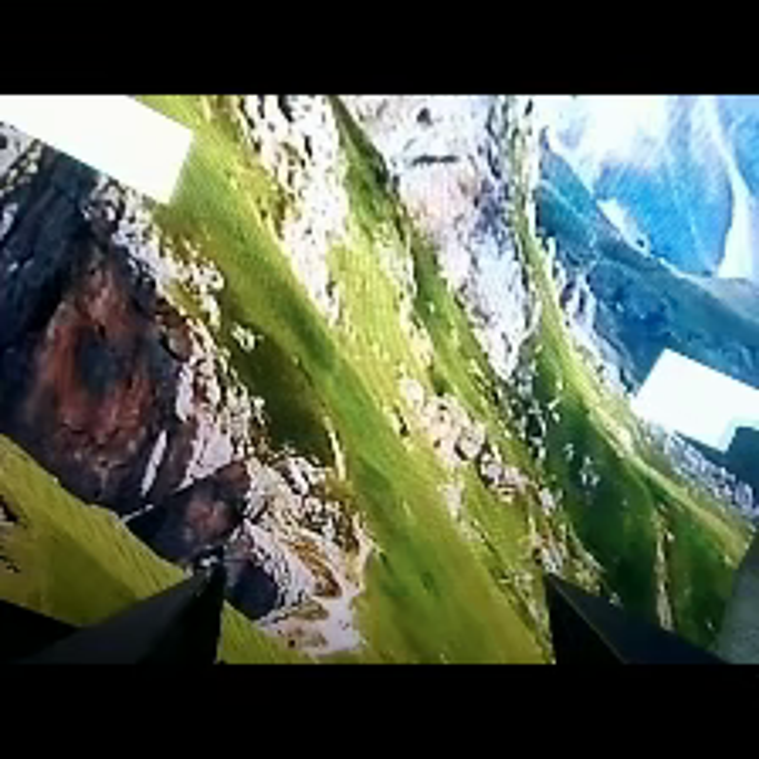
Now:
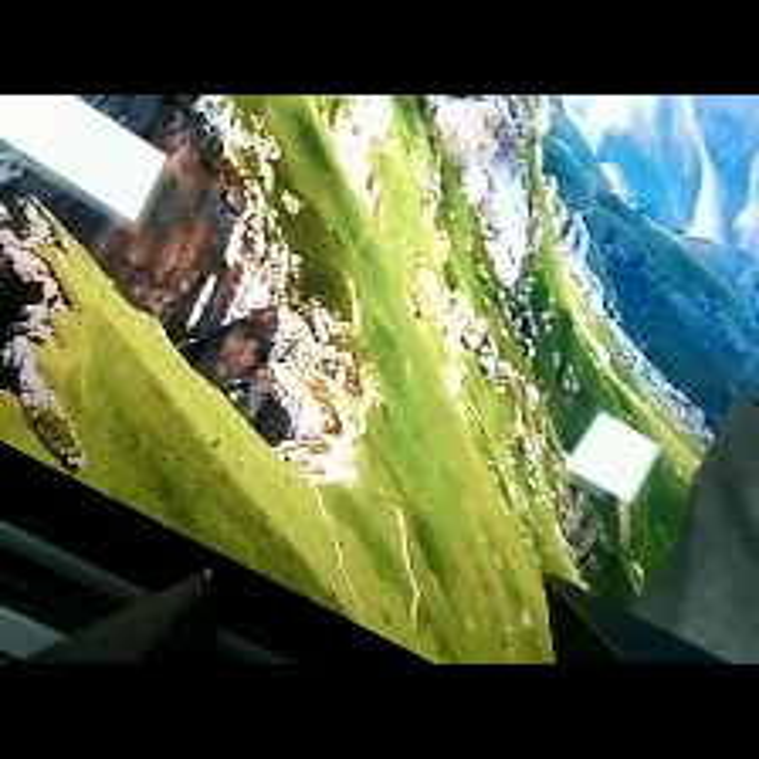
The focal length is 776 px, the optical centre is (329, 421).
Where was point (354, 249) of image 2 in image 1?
[324, 378]
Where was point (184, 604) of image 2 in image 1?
on the gripper
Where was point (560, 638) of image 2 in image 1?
on the gripper
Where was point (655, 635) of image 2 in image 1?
on the gripper
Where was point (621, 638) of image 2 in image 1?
on the gripper
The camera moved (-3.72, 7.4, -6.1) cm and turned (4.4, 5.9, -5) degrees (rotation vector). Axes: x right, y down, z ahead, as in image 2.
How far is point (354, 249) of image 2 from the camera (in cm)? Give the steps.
In image 1: (324, 378)
Lens distortion: small
Without the rotation = (324, 378) rotated by (-4.4, -5.9, 5) degrees = (245, 434)
Parallax in y = 434 - 249 = 185 px
Pixels from centre = 434 - 421 = 13 px
Depth = (focal length * move down - pixels from centre * move ahead) / parallax = (776 * 7.4 - 13 * (-6.1)) / 185 = (5742.4 - (-79.3)) / 185 = 5821.7 / 185 = 31.5 cm
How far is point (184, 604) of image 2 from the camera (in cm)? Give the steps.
In image 1: it moves with the camera, so can't triangulate
Depth by eye ~ 14.3 cm
